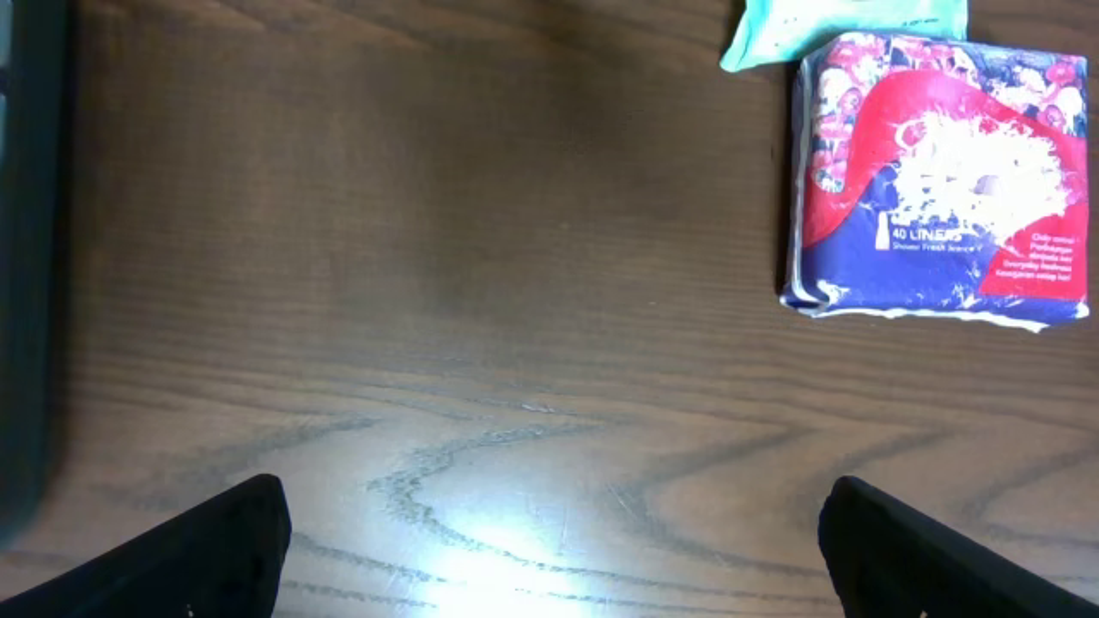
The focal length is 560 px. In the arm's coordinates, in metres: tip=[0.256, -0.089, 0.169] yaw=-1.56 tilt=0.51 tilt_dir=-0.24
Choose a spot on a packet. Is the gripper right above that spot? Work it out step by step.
Packet: pixel (940, 222)
Going straight down, the gripper lands at: (500, 391)
Offset right in the image ≈ 0.184 m
Offset up in the image ≈ 0.079 m
Image right, in the arm's axes = (cos(yaw), sin(yaw)) = (cos(-1.56), sin(-1.56)) = (0.011, -1.000)
Image up, in the arm's axes = (-sin(yaw), cos(yaw)) = (1.000, 0.011)
Move = offset right × image right + offset up × image up = 0.184 × (0.011, -1.000) + 0.079 × (1.000, 0.011) = (0.081, -0.183) m
Target = tip + move = (0.256, -0.089) + (0.081, -0.183) = (0.337, -0.272) m
Length of the move = √(0.081² + (-0.183)²) = 0.200 m
Lined up (within 0.02 m)? 0.200 ≥ 0.02, so no
